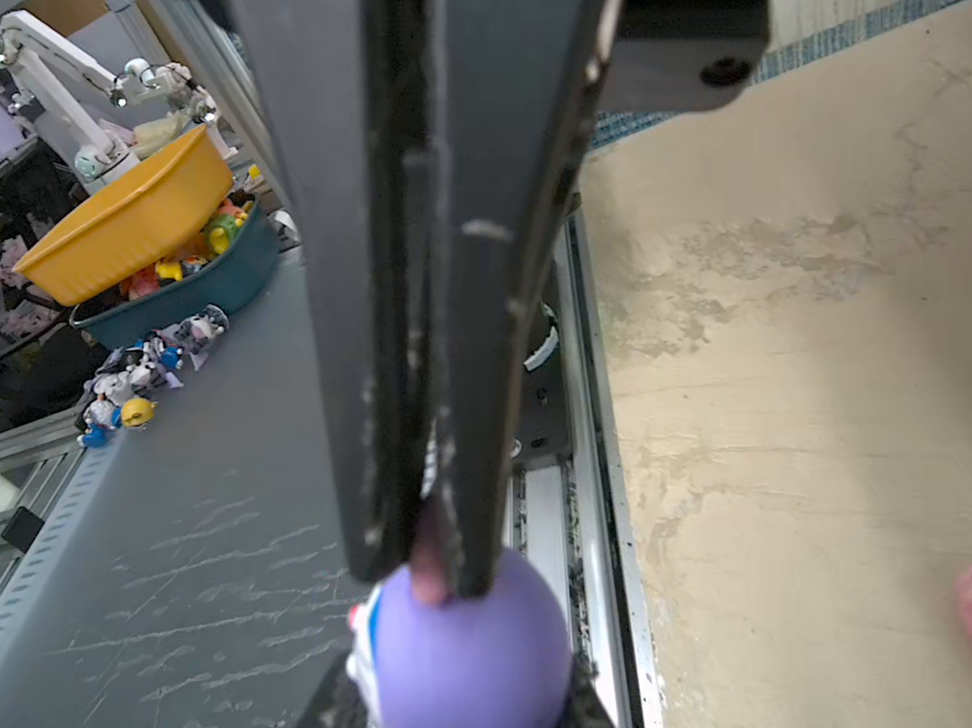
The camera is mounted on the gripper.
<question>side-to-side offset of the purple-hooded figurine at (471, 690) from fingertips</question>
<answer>right: 0.003 meters</answer>
